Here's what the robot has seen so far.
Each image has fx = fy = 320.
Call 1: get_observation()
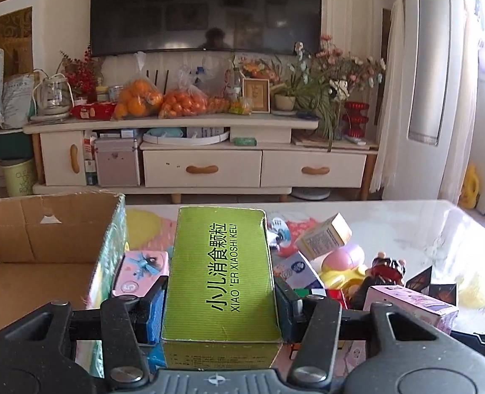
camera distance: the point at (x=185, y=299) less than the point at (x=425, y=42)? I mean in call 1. Yep
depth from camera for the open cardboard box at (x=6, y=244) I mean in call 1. 321 mm
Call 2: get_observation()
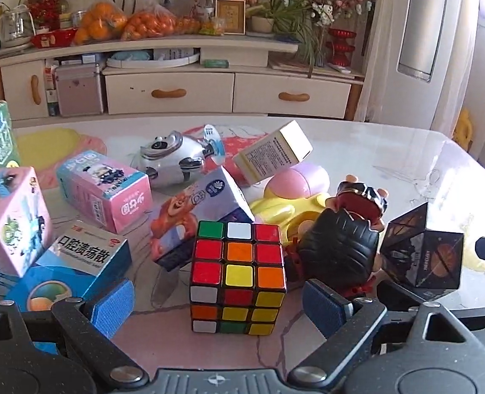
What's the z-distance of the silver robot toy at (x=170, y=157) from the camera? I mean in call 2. 296 mm
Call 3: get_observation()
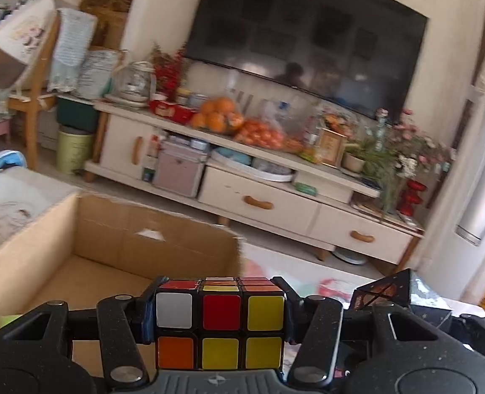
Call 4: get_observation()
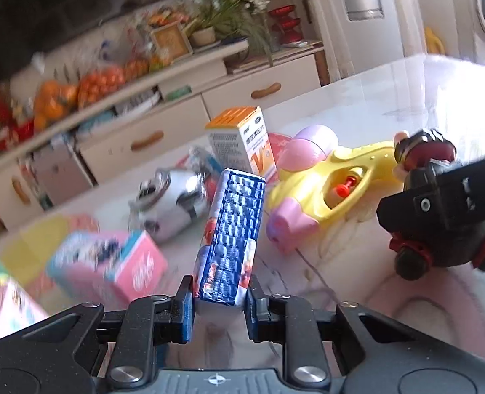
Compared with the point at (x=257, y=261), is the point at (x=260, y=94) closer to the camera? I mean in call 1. Nope
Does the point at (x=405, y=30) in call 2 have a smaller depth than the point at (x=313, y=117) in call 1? Yep
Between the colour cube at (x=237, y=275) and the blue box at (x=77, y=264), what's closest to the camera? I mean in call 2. The colour cube
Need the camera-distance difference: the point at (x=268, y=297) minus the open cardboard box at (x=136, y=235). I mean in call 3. -238 mm
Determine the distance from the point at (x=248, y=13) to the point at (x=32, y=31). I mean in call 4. 981 mm
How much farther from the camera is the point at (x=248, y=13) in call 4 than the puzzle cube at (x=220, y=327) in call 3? 1110 mm
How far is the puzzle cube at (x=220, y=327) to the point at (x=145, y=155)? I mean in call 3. 1364 mm
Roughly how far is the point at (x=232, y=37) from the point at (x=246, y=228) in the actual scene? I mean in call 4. 1321 mm
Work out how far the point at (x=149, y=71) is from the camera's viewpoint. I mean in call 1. 1405 mm
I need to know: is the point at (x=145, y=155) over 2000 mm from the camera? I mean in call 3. Nope
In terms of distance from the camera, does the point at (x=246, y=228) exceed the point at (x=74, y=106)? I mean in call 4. Nope
